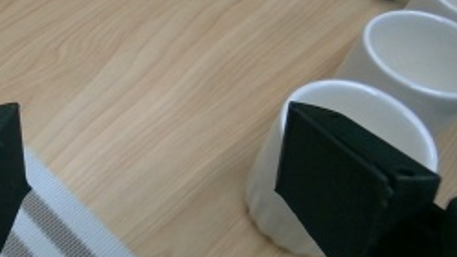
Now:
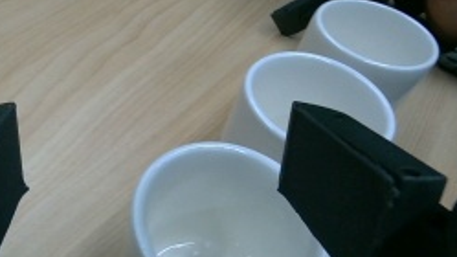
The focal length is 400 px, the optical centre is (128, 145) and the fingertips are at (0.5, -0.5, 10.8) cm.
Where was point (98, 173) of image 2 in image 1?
[218, 111]
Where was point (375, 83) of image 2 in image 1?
out of view
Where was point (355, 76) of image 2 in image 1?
out of view
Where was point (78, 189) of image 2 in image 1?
[203, 123]
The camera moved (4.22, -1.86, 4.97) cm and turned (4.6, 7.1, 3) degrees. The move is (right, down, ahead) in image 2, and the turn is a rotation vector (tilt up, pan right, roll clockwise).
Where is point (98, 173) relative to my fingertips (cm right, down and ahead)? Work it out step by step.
Same point in image 1: (218, 111)
Lens distortion: small
Without the rotation = (218, 111) rotated by (-4.6, -7.1, -3) degrees = (166, 140)
Disparity in x = 166 - 98 = 68 px
Pixels from centre = 166 - 128 = 38 px
Depth = (focal length * move right - pixels from centre * move ahead) / disparity = (400 * 4.22 - 38 * 4.97) / 68 = (1688 - 188.86) / 68 = 1499.14 / 68 = 22.0 cm
Right of the camera = (x - centre x) * depth / focal length = (98 - 128) * 22.0 / 400 = -1.6 cm
Down from the camera = (y - centre y) * depth / focal length = (173 - 145) * 22.0 / 400 = 1.5 cm
From the fingertips = (right, down, depth) - fingertips = (-1.6, 1.5, 22.0) - (0.5, -0.5, 10.8) = (-2.1, 2.0, 11.2) cm
Between the fingers? no
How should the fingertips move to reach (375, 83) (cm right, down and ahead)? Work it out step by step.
Same point in image 1: out of view, so can't triangulate
Depth ≈ 19.3 cm
Right of the camera = (x - centre x) * depth / focal length = (375 - 128) * 19.3 / 400 = 11.9 cm
Down from the camera = (y - centre y) * depth / focal length = (83 - 145) * 19.3 / 400 = -3.0 cm
From the fingertips = (right, down, depth) - fingertips = (11.9, -3.0, 19.3) - (0.5, -0.5, 10.8) = (11.4, -2.5, 8.5) cm
Between the fingers? no
